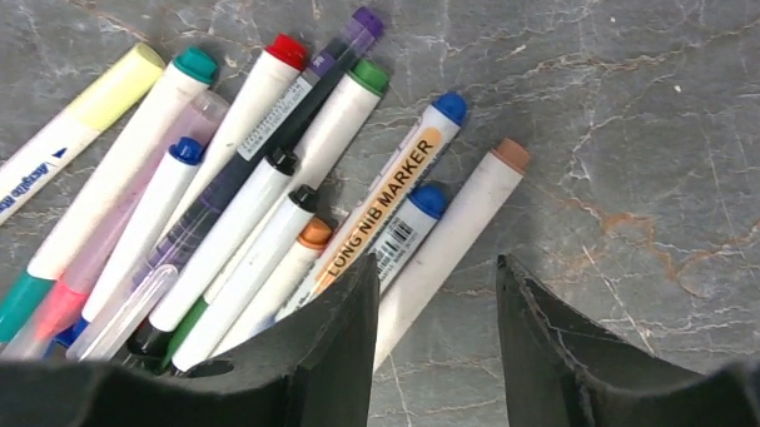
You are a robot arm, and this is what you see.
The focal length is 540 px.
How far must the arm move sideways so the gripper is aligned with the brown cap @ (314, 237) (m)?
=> left: 0.039
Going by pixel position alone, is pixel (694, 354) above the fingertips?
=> no
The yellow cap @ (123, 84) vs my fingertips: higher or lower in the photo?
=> higher
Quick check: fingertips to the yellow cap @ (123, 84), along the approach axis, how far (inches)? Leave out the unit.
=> 2.1
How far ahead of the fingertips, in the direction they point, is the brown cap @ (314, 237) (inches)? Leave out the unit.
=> 0.7
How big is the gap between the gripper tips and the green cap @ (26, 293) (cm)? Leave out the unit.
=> 14.2
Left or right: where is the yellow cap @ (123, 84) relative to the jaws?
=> left
